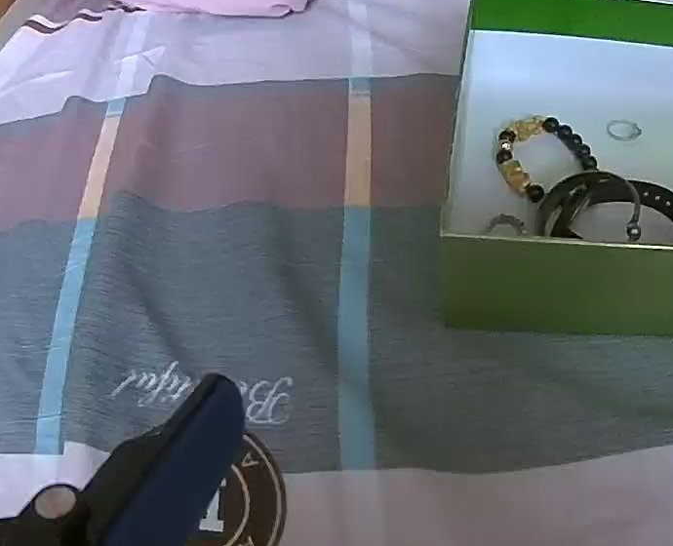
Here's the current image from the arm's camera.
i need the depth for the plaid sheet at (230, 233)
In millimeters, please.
337 millimeters
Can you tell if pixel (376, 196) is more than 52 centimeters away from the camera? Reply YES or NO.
NO
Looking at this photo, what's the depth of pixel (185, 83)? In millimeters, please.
429 millimeters
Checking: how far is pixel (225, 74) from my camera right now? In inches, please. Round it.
17 inches
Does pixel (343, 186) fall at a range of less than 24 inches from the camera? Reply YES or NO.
YES
